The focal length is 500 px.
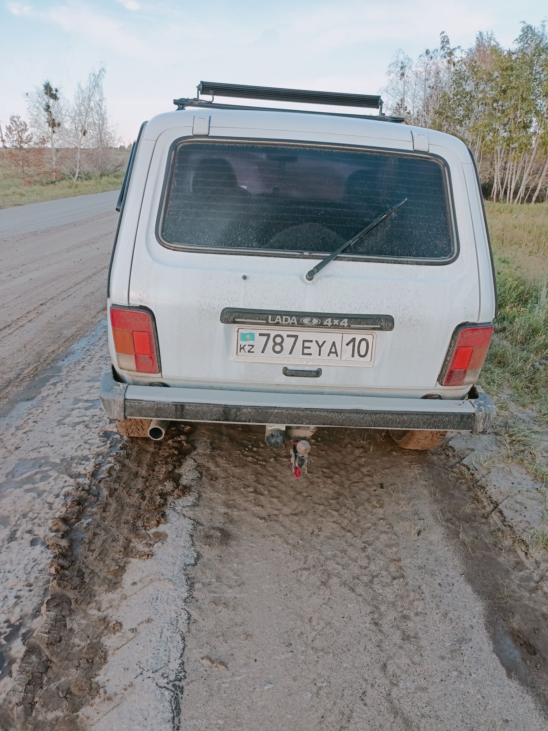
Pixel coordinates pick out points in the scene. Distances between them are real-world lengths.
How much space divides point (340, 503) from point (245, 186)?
6.06 ft

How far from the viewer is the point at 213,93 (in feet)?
14.5

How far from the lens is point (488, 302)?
2.51m

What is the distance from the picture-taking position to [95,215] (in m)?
16.1

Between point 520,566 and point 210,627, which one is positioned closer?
point 210,627

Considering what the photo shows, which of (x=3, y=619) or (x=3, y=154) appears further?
(x=3, y=154)

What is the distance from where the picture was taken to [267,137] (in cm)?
250

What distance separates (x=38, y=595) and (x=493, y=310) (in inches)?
98.7

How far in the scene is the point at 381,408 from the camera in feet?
8.24

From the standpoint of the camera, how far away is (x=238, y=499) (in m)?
2.93

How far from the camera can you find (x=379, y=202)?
2.55 m

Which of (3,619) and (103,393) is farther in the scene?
(103,393)

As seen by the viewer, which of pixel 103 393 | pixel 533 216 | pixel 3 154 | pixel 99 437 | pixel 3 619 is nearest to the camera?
pixel 3 619

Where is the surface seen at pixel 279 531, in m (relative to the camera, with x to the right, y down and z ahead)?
(0.03, 0.89, 2.70)

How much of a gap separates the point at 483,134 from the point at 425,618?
24162mm

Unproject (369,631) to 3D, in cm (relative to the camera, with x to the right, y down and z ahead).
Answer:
(41, 114, 216)

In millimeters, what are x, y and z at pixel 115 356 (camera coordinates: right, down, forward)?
(-796, -43, 2525)

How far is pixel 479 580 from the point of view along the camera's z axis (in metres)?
2.49

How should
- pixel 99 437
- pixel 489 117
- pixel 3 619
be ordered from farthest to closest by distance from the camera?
pixel 489 117 > pixel 99 437 > pixel 3 619

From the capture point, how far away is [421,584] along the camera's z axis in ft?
7.97

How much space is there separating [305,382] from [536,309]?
15.7 ft

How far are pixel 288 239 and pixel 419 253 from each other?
2.20 ft

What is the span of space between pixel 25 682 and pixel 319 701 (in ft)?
3.53
